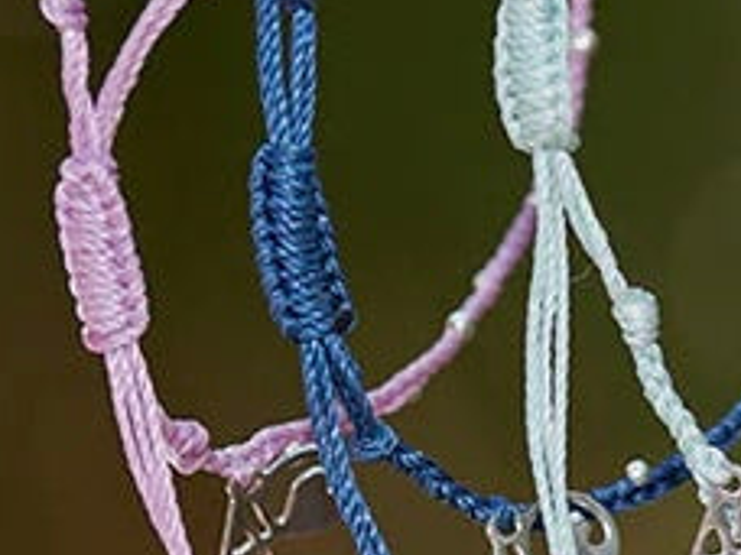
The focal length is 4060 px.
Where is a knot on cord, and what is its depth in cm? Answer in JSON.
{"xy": [290, 245], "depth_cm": 24.1}
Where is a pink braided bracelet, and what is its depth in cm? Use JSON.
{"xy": [102, 108], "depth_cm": 24.4}
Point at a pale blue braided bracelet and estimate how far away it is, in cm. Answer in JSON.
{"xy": [638, 316], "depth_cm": 23.9}
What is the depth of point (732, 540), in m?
0.239
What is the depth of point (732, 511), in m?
0.238
